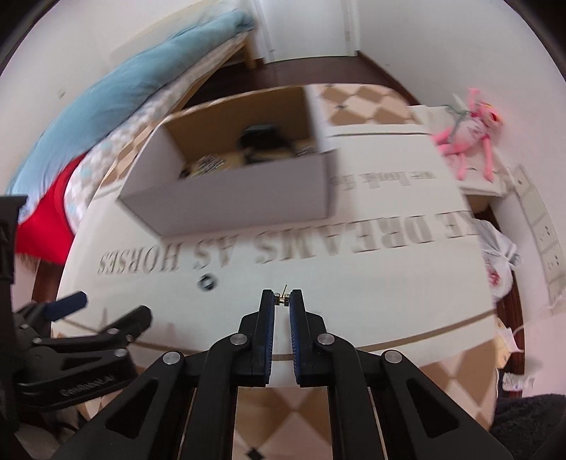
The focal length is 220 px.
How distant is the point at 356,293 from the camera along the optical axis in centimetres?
14.9

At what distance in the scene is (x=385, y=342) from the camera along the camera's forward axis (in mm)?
128

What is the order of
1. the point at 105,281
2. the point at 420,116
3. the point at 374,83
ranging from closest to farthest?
the point at 105,281, the point at 420,116, the point at 374,83

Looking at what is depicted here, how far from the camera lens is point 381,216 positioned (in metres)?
0.174

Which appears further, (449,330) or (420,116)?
(420,116)

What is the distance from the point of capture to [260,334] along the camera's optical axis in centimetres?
7.8

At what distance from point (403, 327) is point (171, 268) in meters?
0.203

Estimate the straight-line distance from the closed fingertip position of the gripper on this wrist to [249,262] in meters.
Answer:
0.058

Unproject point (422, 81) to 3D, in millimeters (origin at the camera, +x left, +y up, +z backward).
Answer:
(-744, 838, -727)

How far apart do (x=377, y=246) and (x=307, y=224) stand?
0.061m

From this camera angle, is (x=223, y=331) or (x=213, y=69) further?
(x=213, y=69)

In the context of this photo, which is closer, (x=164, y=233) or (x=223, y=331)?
(x=223, y=331)

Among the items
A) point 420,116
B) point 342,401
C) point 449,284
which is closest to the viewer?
point 342,401

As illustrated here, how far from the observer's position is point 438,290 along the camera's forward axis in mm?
135

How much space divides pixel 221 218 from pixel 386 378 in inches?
6.40

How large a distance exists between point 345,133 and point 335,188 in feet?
0.307

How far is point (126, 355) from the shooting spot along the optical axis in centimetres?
7.9

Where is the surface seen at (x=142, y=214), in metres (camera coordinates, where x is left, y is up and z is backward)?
(0.125, 0.024, -0.167)

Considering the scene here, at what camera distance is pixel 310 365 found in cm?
6.5

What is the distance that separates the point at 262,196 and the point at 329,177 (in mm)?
50

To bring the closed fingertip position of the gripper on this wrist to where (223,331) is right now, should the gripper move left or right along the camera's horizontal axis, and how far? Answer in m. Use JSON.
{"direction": "left", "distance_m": 0.045}

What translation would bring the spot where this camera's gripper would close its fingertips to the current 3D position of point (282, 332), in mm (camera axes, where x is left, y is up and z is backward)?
(0, -28, -17)

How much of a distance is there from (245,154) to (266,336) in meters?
0.191

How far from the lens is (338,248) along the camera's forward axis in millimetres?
168

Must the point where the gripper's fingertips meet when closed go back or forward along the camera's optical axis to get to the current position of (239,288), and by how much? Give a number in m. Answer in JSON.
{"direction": "forward", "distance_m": 0.037}

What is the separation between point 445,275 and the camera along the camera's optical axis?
5.45 inches

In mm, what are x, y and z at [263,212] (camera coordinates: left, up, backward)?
(14, 23, -174)
